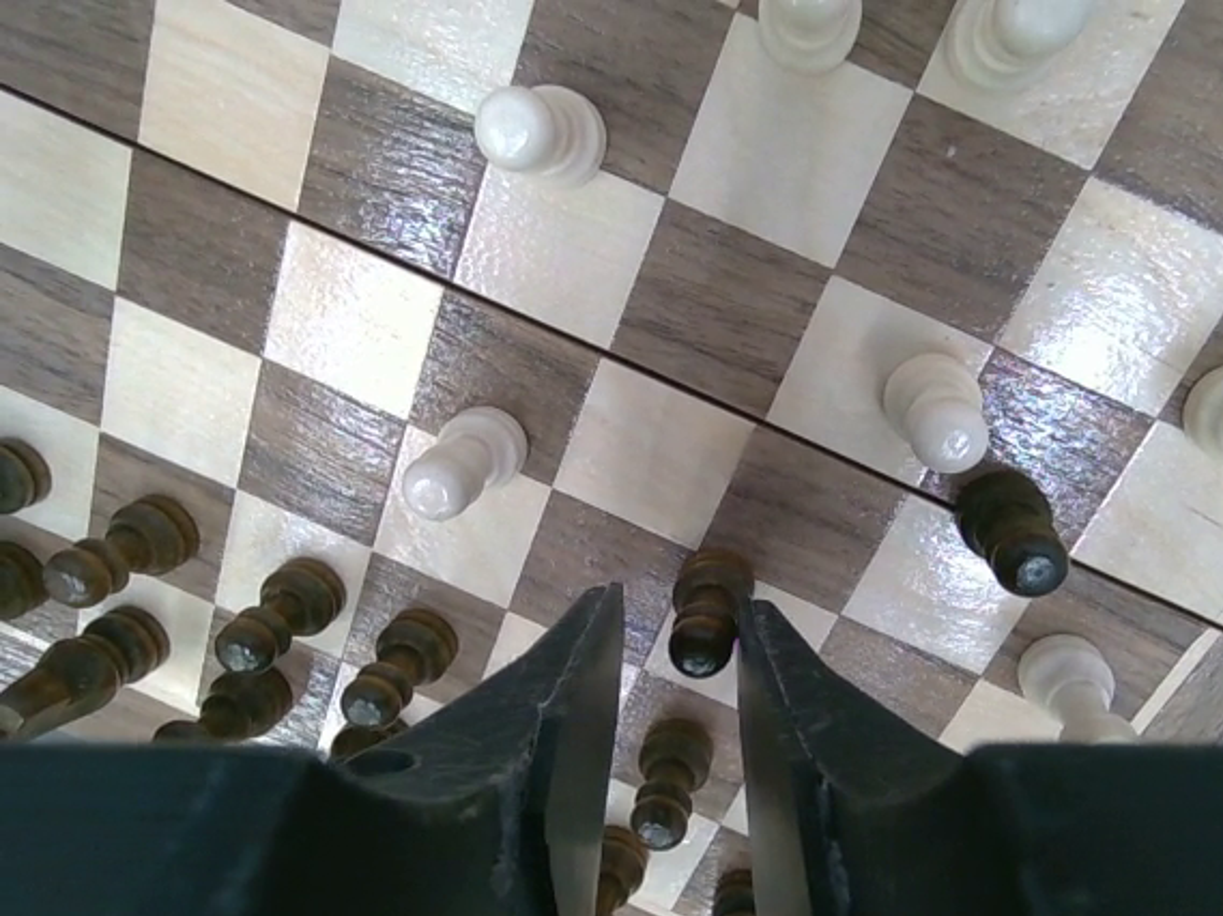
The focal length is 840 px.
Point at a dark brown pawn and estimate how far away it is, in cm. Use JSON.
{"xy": [304, 596], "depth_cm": 16.9}
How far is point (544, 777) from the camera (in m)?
0.076
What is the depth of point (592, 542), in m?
0.165
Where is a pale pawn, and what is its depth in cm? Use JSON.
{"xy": [480, 450], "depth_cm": 14.6}
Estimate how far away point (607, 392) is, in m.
0.154
